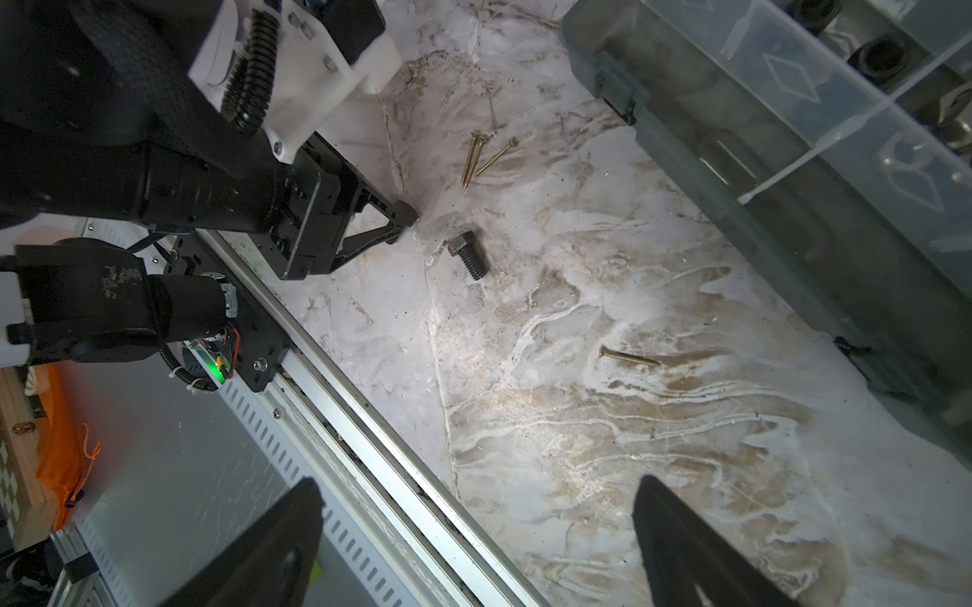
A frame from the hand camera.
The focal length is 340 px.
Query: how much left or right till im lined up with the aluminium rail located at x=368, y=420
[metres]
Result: 0.101 left
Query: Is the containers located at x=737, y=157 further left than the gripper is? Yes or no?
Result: no
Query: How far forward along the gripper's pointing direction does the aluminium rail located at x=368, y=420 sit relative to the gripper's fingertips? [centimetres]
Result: 17.9
